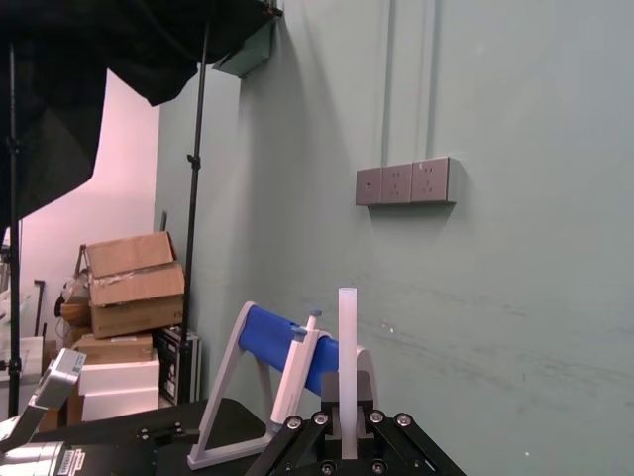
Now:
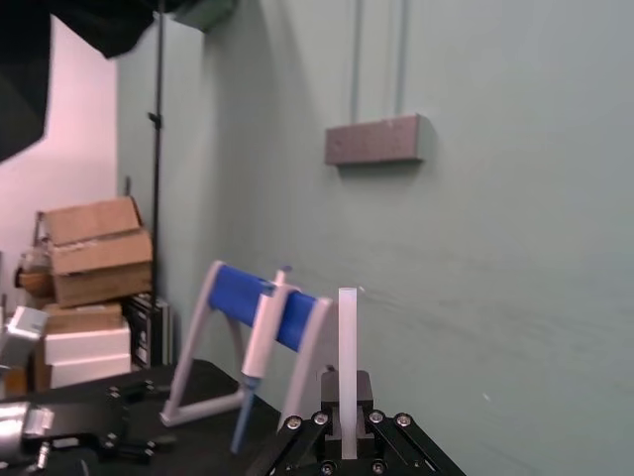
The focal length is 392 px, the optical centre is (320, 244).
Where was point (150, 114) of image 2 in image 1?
[188, 156]
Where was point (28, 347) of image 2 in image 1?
[67, 390]
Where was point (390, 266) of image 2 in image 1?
[422, 308]
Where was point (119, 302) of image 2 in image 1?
[151, 334]
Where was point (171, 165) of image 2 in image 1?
[206, 202]
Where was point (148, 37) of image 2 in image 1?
[189, 85]
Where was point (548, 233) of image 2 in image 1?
[589, 280]
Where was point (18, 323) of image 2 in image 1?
[59, 365]
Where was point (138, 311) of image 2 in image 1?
[168, 344]
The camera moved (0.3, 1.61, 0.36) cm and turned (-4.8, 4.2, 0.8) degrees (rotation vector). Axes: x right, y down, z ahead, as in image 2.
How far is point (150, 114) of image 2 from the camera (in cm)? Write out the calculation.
Same point in image 1: (188, 156)
Lens distortion: small
Corrected for the turn = (188, 156) rotated by (4.8, -4.2, -0.8) degrees = (150, 120)
Shift in y = 120 - 114 = 6 px, too small to triangulate
Depth ≈ 111.0 cm
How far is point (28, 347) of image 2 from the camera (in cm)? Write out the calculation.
Same point in image 1: (67, 390)
Lens distortion: small
Corrected for the turn = (67, 390) rotated by (4.8, -4.2, -0.8) degrees = (34, 364)
Shift in y = 364 - 347 = 17 px
Pixels from centre = 364 - 244 = 120 px
Depth = (focal length × move down - pixels from centre × move ahead) / shift = (392 × 1.61 - 120 × 0.36) / 17 = (631.12 - 43.2) / 17 = 587.92 / 17 = 34.6 cm
